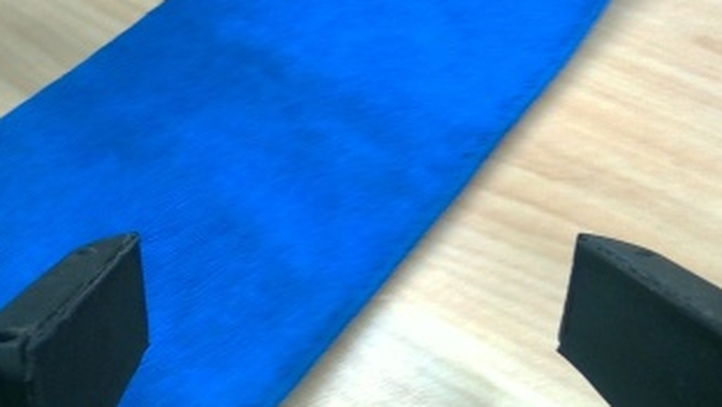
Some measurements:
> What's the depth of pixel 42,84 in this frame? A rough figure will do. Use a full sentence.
Seen from the camera, pixel 42,84 lies at a depth of 21cm.
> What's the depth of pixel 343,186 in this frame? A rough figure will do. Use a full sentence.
Seen from the camera, pixel 343,186 lies at a depth of 17cm.
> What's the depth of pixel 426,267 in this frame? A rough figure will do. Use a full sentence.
Seen from the camera, pixel 426,267 lies at a depth of 16cm.
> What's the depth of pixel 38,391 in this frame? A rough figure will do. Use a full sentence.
Seen from the camera, pixel 38,391 lies at a depth of 6cm.
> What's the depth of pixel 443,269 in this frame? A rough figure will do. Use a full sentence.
Seen from the camera, pixel 443,269 lies at a depth of 16cm.
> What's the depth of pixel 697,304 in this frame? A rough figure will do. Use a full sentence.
Seen from the camera, pixel 697,304 lies at a depth of 7cm.
